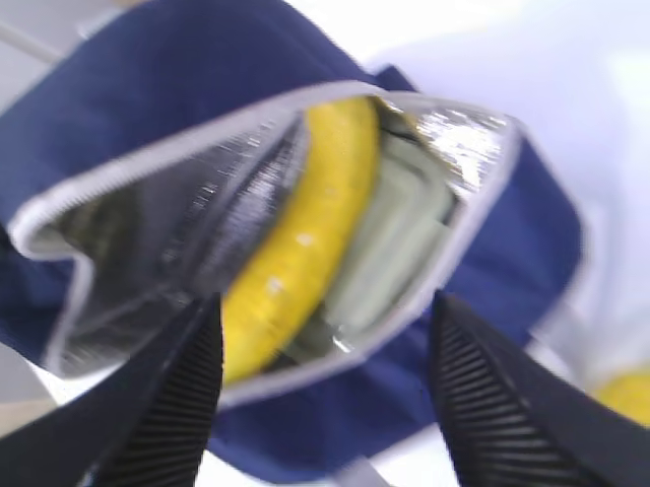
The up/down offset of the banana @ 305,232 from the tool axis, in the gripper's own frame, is 40 millimetres down.
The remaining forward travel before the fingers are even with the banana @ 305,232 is 139 millimetres.
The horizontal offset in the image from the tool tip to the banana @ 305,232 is 7 millimetres to the left.
